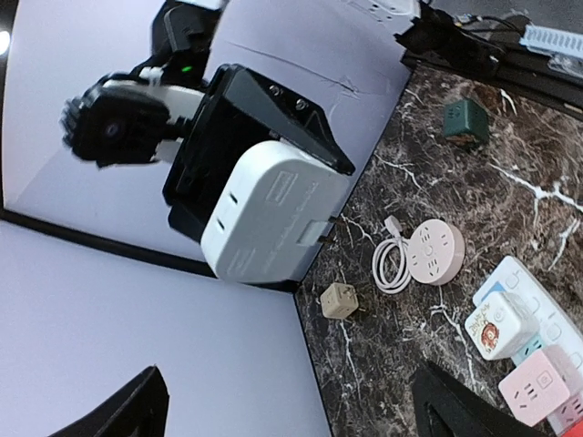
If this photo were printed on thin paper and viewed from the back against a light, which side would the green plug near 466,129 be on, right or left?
Left

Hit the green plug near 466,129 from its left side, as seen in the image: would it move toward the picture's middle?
No

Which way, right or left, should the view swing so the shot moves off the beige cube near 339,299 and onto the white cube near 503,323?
Right

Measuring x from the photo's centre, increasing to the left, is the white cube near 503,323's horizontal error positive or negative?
Negative

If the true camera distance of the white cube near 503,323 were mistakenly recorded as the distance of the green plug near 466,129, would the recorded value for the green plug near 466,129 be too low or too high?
Too low

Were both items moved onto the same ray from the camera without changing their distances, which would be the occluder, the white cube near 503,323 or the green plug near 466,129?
The white cube

